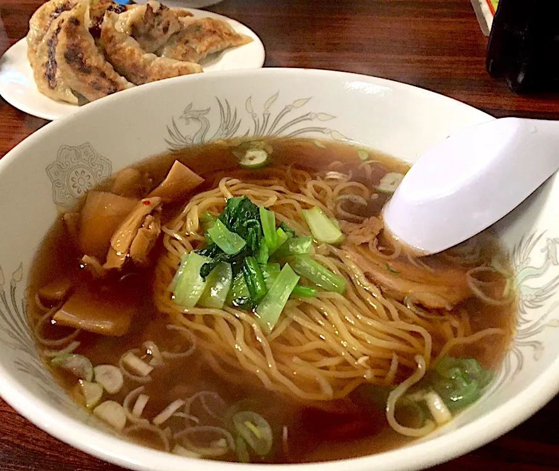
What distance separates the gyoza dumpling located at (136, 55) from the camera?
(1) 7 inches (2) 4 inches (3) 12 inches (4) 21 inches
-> (4)
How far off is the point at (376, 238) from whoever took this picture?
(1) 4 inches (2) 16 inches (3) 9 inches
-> (2)
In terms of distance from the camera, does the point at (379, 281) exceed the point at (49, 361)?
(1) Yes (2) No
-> (1)
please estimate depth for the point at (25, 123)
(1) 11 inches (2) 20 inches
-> (2)
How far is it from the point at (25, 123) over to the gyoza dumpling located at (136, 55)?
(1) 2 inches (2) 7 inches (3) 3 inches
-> (3)
